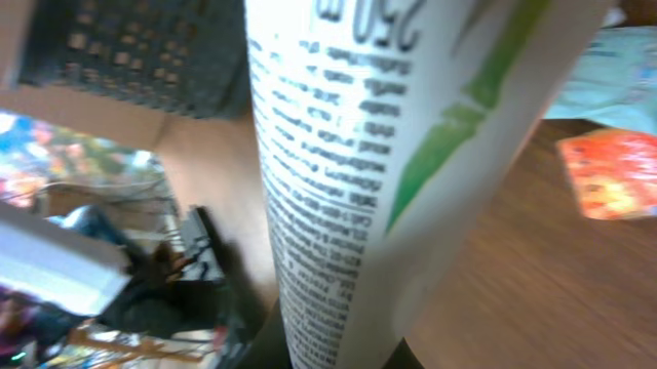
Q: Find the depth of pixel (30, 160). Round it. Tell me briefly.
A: In camera coordinates, pixel (30, 160) has a depth of 201 cm.
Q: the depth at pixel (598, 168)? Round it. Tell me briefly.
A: In this image, the depth of pixel (598, 168) is roughly 20 cm.
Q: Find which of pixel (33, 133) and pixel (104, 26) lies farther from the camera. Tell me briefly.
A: Between pixel (33, 133) and pixel (104, 26), the more distant from the lens is pixel (33, 133).
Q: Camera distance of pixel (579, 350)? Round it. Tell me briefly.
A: The camera sees pixel (579, 350) at a depth of 21 cm.
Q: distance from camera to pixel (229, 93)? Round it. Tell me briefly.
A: The distance between the lens and pixel (229, 93) is 54 cm.
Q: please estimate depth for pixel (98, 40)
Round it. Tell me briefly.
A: From the viewpoint of this photo, pixel (98, 40) is 39 cm away.
